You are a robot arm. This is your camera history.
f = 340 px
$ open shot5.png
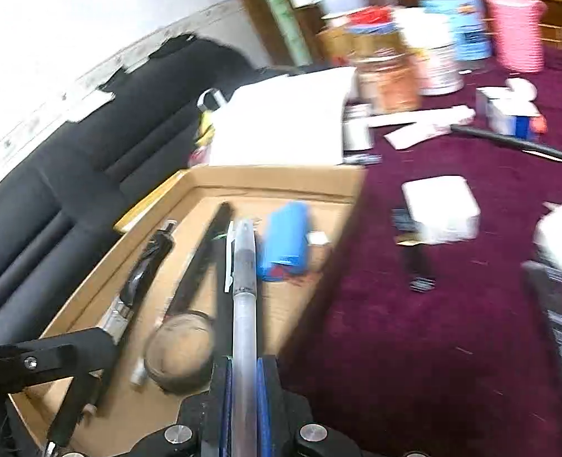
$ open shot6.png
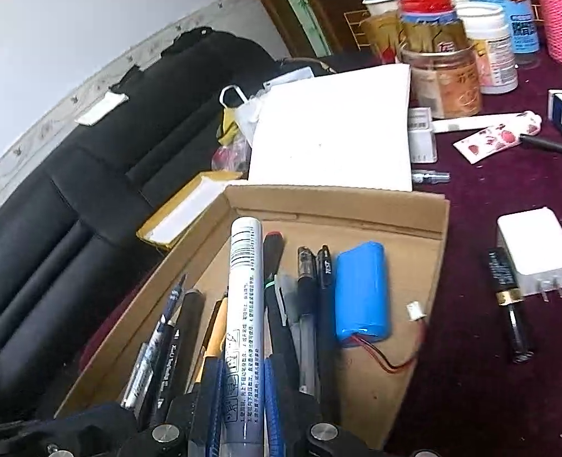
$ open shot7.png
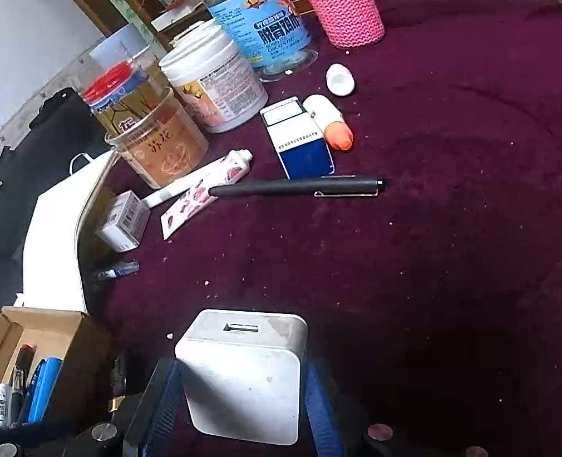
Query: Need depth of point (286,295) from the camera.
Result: 0.194 meters
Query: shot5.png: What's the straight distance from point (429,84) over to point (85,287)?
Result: 0.469 meters
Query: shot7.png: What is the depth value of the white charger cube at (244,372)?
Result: 0.104 meters
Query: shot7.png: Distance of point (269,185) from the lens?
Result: 0.251 meters
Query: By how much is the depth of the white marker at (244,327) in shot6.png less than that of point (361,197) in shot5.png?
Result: 0.143 meters
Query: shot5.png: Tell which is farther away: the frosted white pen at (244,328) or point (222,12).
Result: point (222,12)
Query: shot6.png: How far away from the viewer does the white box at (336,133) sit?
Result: 0.294 meters
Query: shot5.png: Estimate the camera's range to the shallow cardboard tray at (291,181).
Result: 0.310 meters
